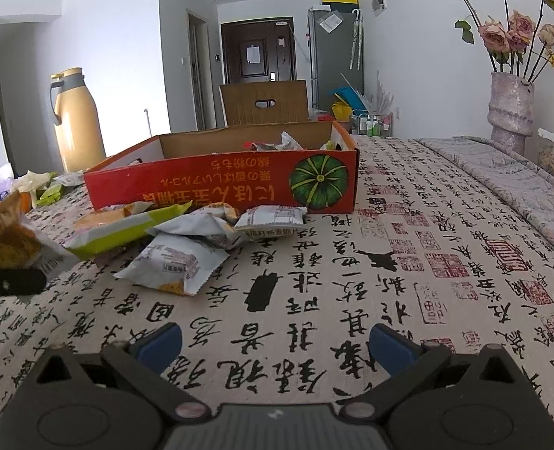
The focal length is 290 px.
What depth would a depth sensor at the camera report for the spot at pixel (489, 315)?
The spot at pixel (489, 315) is at a depth of 6 inches.

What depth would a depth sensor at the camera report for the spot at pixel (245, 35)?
The spot at pixel (245, 35) is at a depth of 156 inches.

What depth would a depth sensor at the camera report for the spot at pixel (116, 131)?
The spot at pixel (116, 131) is at a depth of 105 inches.

